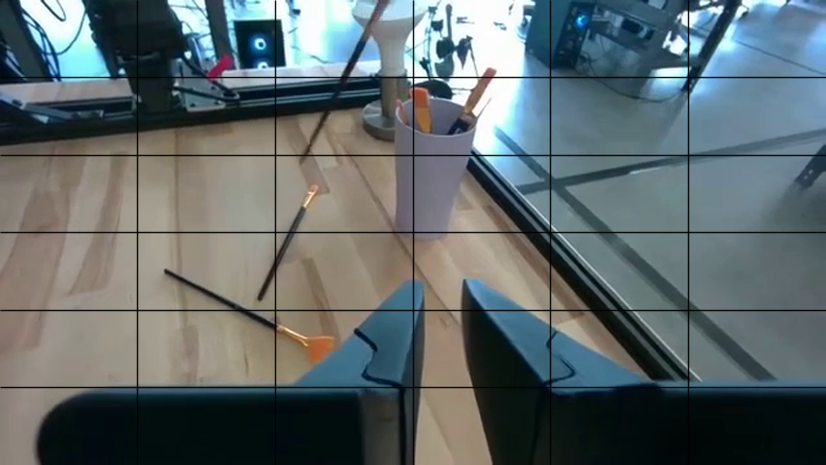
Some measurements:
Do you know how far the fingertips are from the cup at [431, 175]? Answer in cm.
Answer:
28.9
